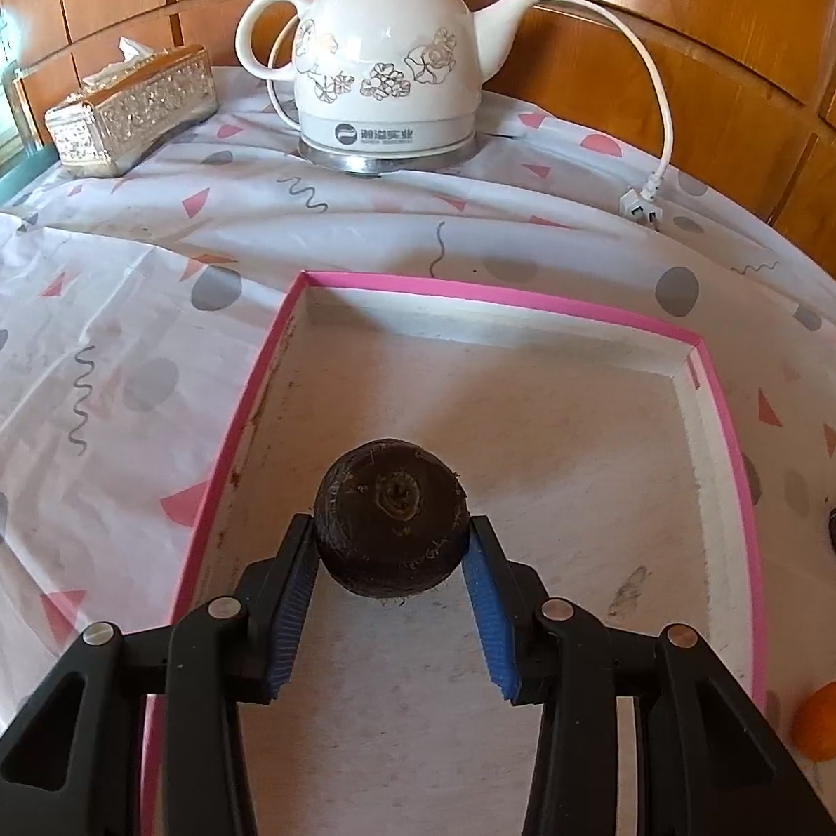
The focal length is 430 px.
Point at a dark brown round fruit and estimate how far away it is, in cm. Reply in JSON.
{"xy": [389, 507], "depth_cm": 10.3}
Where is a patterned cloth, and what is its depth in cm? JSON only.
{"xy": [54, 381], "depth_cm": 18.4}
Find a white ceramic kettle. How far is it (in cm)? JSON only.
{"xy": [389, 64], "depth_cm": 21.5}
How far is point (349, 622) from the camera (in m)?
0.127
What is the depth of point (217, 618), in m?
0.069
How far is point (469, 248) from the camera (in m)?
0.219
